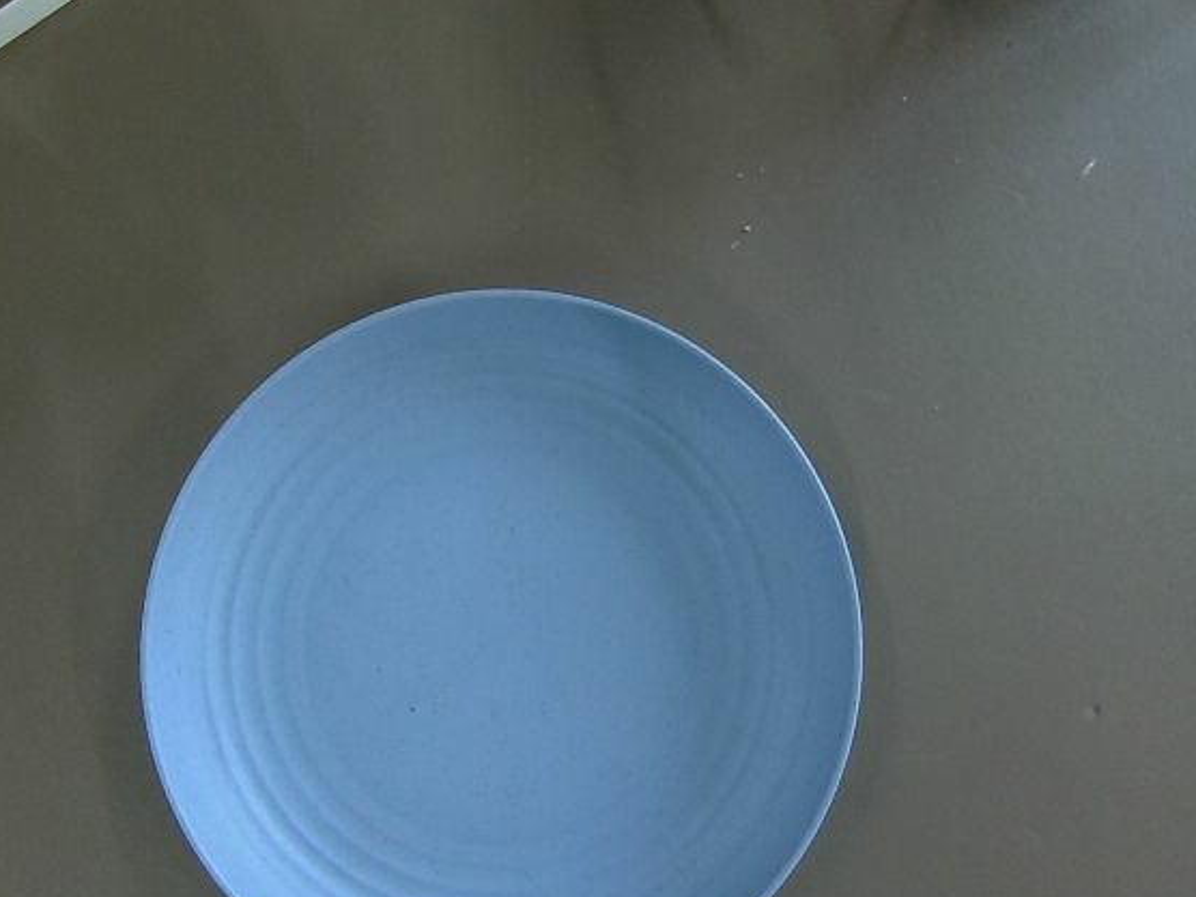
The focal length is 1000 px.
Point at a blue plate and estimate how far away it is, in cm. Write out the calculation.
Location: (500, 655)
Endpoints: (143, 655), (859, 655)
Span in the image = 859 - 143 = 716 px
True span ~ 23.2 cm
Depth = focal length * true span / span in the image = 1000 * 23.2 / 716 = 32.4 cm
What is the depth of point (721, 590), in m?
0.343
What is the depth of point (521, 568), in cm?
34.0
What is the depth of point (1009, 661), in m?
0.358
